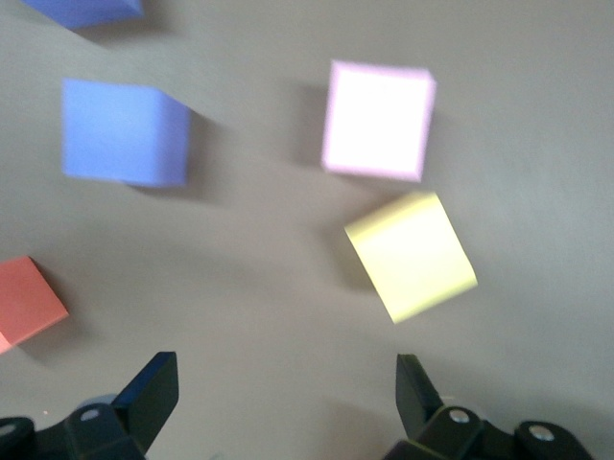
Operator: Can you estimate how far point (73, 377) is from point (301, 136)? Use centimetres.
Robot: 28.8cm.
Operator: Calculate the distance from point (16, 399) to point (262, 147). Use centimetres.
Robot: 31.3cm.
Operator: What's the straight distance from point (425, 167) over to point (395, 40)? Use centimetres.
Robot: 9.8cm.
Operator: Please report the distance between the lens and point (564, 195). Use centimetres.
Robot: 29.2cm.
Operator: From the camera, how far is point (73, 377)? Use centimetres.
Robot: 32.5cm.
